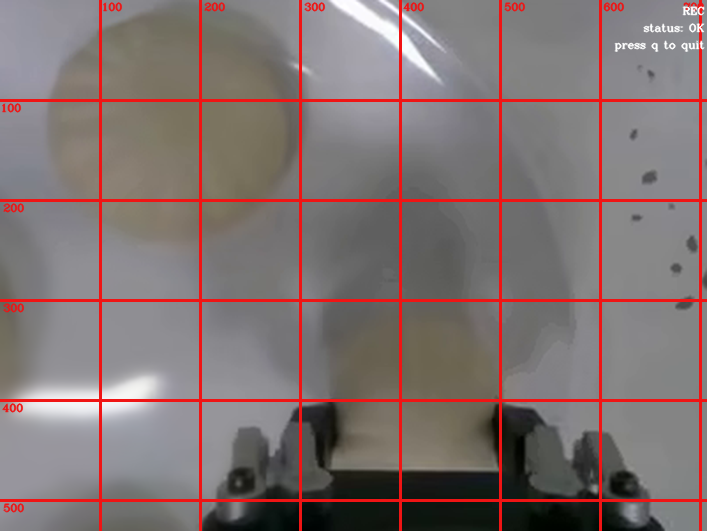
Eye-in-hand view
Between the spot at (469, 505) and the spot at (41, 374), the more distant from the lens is the spot at (41, 374).
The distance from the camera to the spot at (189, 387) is 228 millimeters.
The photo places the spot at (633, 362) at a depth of 265 millimeters.
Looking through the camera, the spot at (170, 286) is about 227 millimeters away.
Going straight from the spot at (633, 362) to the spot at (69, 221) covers 247 millimeters.
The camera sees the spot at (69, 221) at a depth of 221 millimeters.
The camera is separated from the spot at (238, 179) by 209 millimeters.
